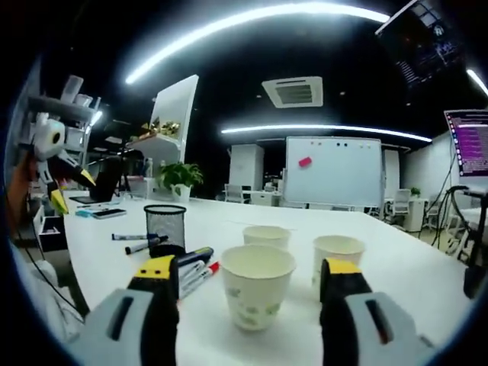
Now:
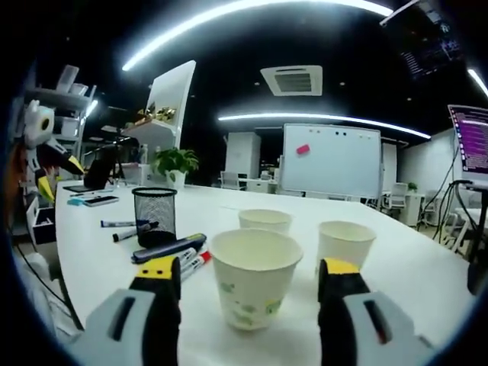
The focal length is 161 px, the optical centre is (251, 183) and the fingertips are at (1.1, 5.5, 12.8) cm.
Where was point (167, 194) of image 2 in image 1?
[177, 212]
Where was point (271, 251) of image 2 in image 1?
[270, 263]
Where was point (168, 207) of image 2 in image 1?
[177, 223]
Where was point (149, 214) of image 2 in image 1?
[160, 229]
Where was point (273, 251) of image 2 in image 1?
[272, 262]
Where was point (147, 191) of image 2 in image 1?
[158, 208]
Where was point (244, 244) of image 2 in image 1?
[247, 257]
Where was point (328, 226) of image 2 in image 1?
[323, 241]
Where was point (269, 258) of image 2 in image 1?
[268, 268]
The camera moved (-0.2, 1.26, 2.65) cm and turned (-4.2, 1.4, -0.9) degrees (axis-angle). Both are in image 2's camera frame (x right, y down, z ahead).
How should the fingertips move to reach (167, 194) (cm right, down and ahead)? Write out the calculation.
In image 1: (177, 212)
Lens distortion: small
Without the rotation = (177, 212) rotated by (4.2, -1.4, 0.9) degrees = (173, 199)
Shift in x = 173 - 167 = 6 px, too small to triangulate
Depth by eye ≈ 23.5 cm
Right of the camera ≈ -13.5 cm
Down from the camera ≈ 1.9 cm
Offset = (right, down, depth) - fingertips = (-13.5, 1.9, 23.5) - (1.1, 5.5, 12.8) = (-14.6, -3.6, 10.7) cm
If I closed now, would that point be between the fingertips? no
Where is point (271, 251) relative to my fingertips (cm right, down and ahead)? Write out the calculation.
In image 1: (270, 263)
Lens distortion: small
Without the rotation = (270, 263) rotated by (4.2, -1.4, 0.9) degrees = (264, 249)
Shift in x = 264 - 271 = -7 px, too small to triangulate
Depth by eye ≈ 13.9 cm
Right of the camera ≈ 1.8 cm
Down from the camera ≈ 6.3 cm
Offset = (right, down, depth) - fingertips = (1.8, 6.3, 13.9) - (1.1, 5.5, 12.8) = (0.7, 0.8, 1.1) cm
If I closed now, would that point be between the fingertips? maybe
